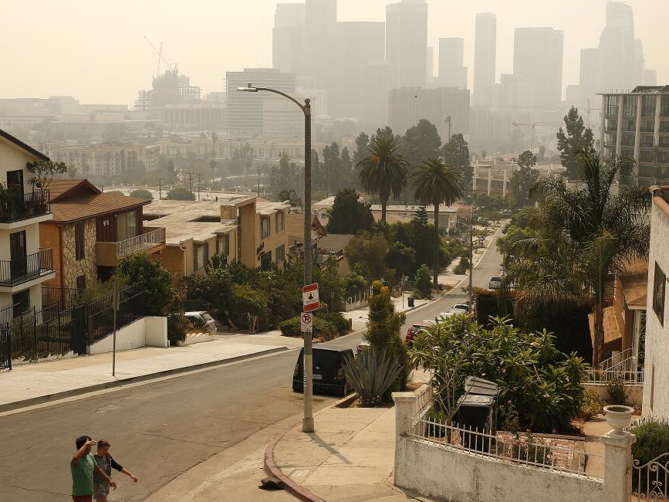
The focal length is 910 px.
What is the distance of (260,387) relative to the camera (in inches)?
1050

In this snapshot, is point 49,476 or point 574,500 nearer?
point 574,500

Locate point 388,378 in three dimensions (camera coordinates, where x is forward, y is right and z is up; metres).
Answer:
(22.74, 1.35, -3.17)

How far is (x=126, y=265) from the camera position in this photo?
39762 mm

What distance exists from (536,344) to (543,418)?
1473 millimetres

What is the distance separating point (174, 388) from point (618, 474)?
55.0ft

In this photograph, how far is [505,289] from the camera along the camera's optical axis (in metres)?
36.2

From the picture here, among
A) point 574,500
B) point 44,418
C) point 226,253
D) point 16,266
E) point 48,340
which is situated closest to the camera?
point 574,500

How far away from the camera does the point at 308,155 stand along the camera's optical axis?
61.1ft

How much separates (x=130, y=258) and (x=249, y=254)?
25776mm

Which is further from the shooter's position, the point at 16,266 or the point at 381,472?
the point at 16,266

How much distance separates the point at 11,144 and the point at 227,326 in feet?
56.1

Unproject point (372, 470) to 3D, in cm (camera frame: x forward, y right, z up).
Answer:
(1598, 66, -386)

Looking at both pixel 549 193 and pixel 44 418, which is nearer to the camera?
pixel 44 418

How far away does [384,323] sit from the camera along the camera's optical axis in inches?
898

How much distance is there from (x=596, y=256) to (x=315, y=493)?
15.3 meters

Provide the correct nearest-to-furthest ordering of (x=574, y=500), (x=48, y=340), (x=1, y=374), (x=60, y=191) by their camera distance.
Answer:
(x=574, y=500) < (x=1, y=374) < (x=48, y=340) < (x=60, y=191)

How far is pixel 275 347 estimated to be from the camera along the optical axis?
4164 centimetres

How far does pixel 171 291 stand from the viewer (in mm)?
41102

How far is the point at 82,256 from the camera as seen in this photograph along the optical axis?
4632 centimetres

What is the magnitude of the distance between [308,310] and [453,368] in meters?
3.79

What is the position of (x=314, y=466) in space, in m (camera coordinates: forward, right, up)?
(16.30, -0.36, -3.86)

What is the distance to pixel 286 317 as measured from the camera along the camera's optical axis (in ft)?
184
